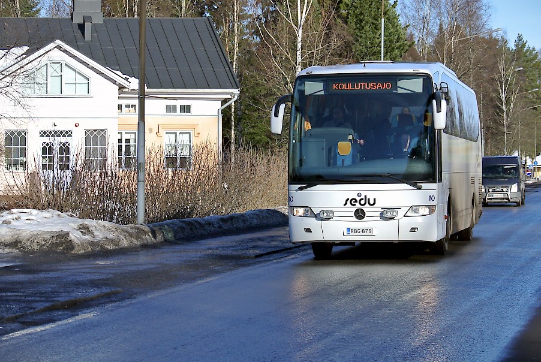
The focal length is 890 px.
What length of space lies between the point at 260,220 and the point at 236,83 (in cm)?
2003

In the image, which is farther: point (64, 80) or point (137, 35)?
point (137, 35)

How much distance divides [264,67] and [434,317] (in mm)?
43578

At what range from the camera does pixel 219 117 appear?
4287 centimetres

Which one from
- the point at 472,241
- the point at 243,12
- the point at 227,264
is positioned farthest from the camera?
the point at 243,12

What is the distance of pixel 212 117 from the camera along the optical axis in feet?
141

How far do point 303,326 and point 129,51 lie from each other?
38.4 meters

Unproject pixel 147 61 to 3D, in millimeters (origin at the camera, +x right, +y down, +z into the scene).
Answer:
(-6079, -5901, 43784)

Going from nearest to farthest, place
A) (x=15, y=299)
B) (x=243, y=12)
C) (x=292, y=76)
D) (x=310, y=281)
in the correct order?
(x=15, y=299) < (x=310, y=281) < (x=292, y=76) < (x=243, y=12)

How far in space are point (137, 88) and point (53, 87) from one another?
4.46 meters

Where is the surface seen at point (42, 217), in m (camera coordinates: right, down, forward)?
(-4.59, 0.73, 17.89)

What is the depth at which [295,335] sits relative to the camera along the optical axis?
8.39 meters

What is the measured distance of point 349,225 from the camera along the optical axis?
1467 centimetres

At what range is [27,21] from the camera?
4647cm

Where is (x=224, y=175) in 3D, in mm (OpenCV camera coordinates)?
(-1335, -164, 25587)

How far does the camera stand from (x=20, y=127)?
36.3 m

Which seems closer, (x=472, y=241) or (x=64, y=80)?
(x=472, y=241)

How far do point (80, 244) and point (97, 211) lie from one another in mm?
4859

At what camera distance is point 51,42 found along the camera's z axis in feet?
122

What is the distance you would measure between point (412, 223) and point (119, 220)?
29.0 ft

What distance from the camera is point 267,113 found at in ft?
187

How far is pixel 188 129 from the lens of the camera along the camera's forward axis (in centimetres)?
4303

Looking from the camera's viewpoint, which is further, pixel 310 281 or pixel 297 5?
pixel 297 5
